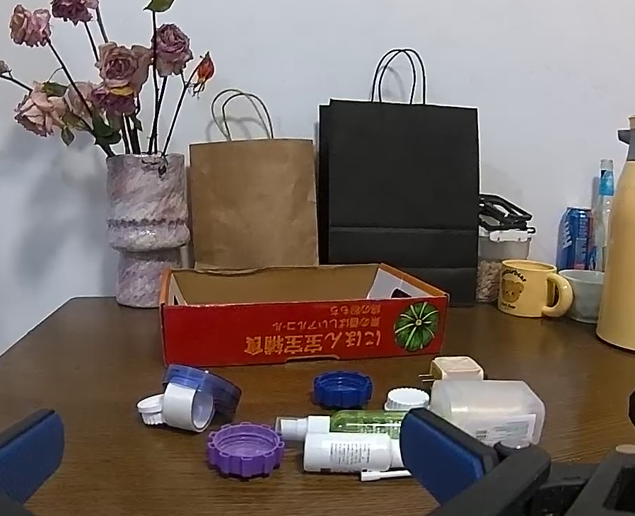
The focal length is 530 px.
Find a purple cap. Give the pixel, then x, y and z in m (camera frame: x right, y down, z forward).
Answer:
[244,448], at (-0.048, 0.131, 0.346)

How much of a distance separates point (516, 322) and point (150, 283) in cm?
56.8

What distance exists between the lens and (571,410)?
1.486 ft

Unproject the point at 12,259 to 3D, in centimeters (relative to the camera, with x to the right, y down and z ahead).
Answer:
(-55.8, -0.2, 85.6)

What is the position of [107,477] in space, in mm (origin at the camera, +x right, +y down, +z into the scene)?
(-143, 154, 325)

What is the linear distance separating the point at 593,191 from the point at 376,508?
3.056 feet

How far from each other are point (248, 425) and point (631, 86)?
3.597 ft

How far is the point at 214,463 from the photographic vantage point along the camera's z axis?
1.121ft

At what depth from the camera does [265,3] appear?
0.854 metres

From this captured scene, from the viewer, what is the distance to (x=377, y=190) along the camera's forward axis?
820 millimetres

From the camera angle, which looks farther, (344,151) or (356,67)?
(356,67)

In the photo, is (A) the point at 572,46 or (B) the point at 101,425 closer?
(B) the point at 101,425

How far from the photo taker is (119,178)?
751 millimetres

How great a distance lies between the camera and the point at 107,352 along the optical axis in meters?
0.584

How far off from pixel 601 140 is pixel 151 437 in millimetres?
1031

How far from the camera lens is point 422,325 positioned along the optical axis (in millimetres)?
605

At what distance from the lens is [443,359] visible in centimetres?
50.3

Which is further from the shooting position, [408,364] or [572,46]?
[572,46]
